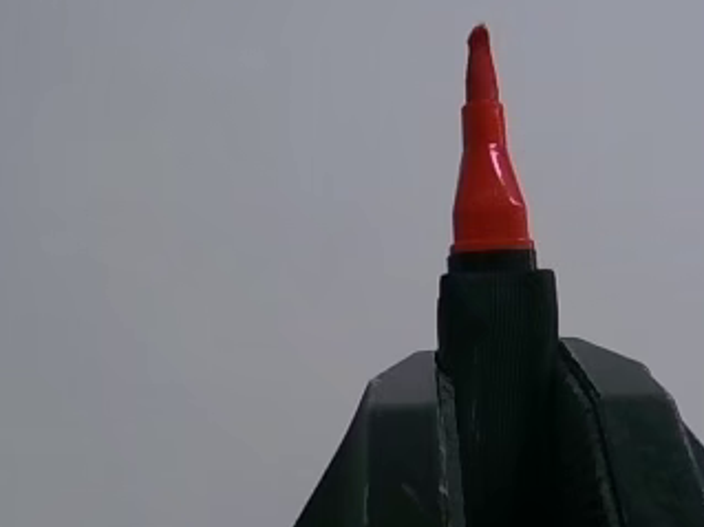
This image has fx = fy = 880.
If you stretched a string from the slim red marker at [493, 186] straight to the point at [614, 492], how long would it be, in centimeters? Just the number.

3.8

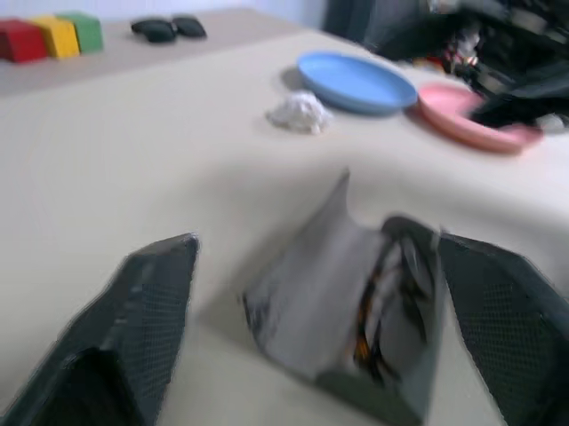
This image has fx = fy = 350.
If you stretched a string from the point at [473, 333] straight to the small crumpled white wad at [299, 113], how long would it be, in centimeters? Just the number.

34.5

